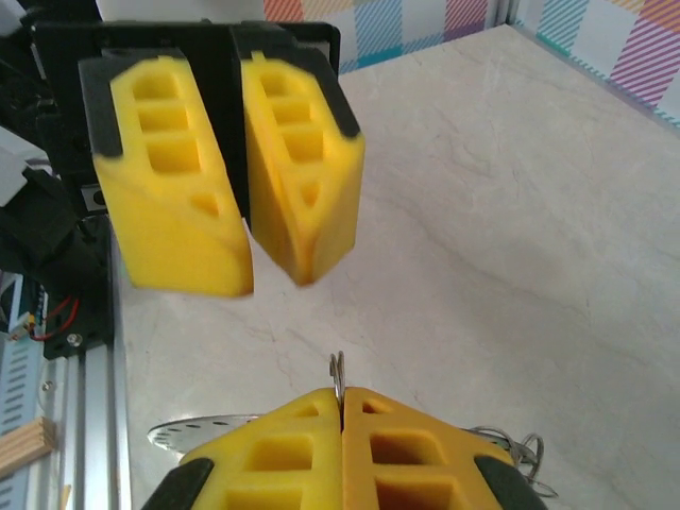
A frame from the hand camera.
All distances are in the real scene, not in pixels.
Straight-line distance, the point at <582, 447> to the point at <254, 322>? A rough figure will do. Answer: 310 mm
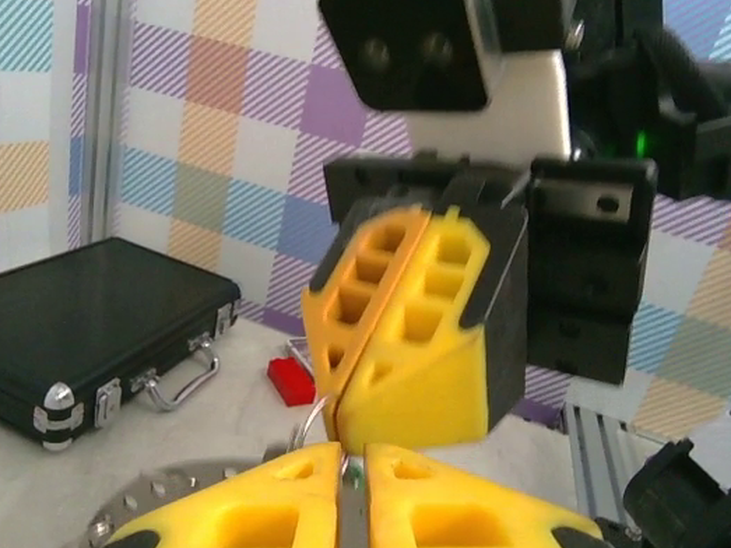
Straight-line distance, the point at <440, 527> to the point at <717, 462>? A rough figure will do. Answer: 396 mm
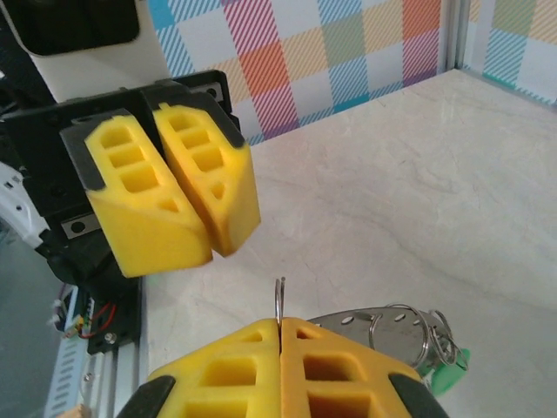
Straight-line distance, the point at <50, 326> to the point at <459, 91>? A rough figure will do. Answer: 822 mm
